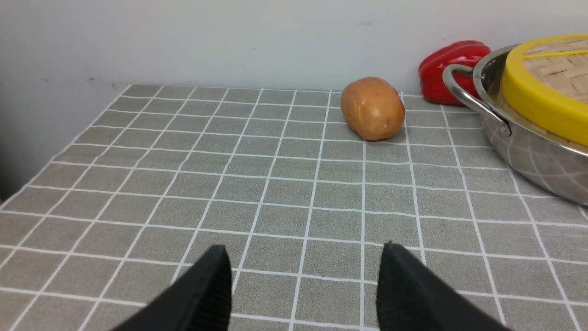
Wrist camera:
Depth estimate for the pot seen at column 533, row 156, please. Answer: About 36.1 cm
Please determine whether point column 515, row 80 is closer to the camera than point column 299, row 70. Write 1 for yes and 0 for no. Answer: 1
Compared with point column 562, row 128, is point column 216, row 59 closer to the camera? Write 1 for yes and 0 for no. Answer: 0
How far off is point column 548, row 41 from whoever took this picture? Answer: About 42.1 cm
